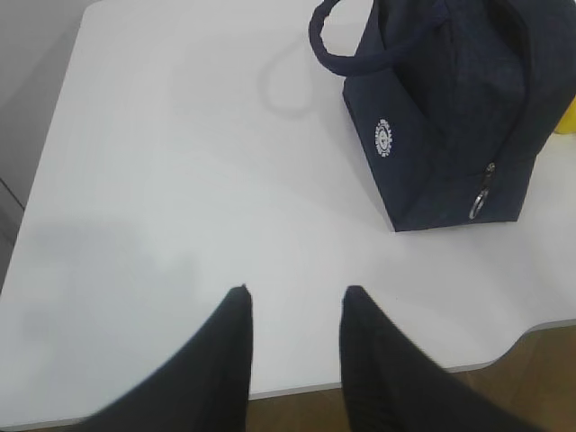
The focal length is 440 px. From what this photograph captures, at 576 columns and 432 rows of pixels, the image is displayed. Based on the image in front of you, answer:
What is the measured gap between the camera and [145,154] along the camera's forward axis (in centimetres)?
48.8

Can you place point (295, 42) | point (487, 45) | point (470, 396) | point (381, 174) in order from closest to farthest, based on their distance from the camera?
point (470, 396) → point (487, 45) → point (381, 174) → point (295, 42)

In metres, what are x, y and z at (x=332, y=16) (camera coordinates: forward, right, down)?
(0.652, 0.065, -0.270)

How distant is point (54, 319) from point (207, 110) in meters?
0.279

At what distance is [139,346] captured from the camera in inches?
14.20

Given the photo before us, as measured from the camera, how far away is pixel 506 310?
1.244 feet

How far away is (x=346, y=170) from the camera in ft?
1.561

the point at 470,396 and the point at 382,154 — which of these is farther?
the point at 382,154

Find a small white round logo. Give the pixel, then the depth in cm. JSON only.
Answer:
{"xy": [384, 139], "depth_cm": 42.2}

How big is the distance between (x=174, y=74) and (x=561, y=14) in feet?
1.397

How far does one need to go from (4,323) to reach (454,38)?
41.8cm

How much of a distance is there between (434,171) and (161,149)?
0.292 meters

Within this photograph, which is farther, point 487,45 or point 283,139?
point 283,139

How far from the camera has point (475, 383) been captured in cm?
34.4

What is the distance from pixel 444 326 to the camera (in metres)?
0.371

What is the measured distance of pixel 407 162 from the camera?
39.0 centimetres

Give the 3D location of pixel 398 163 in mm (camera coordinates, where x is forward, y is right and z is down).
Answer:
(404, 100, -35)

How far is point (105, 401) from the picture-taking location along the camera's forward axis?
335 millimetres
